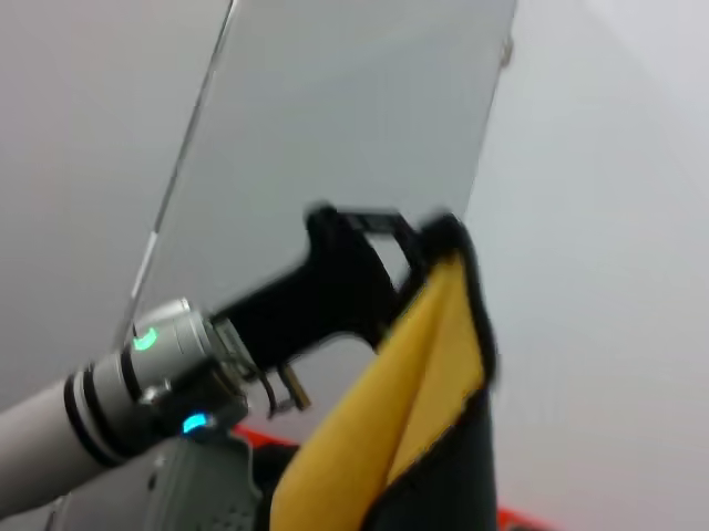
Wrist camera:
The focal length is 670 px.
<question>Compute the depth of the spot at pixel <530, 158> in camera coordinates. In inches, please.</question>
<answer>roughly 35.3 inches</answer>
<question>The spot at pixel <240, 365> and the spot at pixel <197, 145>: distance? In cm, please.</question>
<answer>roughly 45.2 centimeters</answer>
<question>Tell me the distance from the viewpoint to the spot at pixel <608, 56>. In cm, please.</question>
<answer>roughly 85.8 centimeters</answer>
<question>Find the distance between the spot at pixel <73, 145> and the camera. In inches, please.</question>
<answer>roughly 27.2 inches</answer>
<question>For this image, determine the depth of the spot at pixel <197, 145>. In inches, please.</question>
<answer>roughly 29.8 inches</answer>
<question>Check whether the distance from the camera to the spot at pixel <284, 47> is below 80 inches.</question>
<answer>yes</answer>
